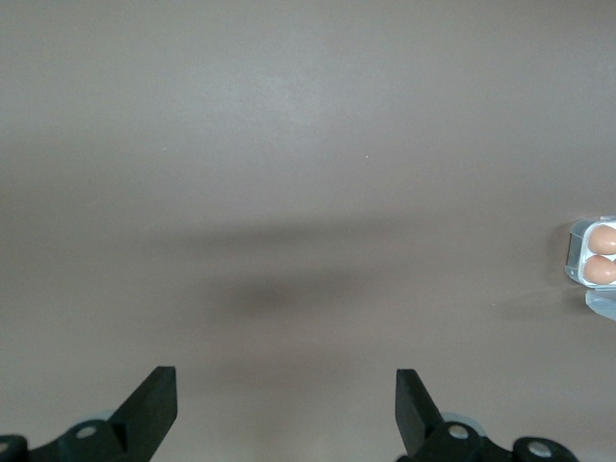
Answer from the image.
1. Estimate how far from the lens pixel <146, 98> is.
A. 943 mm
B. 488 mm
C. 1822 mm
B
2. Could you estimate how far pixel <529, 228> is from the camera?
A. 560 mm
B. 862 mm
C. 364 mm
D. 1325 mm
A
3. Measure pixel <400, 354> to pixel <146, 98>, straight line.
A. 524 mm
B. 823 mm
A
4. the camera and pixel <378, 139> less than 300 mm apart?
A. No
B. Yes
A
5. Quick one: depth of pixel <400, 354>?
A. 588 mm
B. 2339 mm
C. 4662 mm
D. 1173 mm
A
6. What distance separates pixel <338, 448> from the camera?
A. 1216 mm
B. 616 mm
B
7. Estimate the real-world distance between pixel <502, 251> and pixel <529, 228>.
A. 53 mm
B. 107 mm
A
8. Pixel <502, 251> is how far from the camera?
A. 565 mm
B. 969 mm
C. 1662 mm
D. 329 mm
A
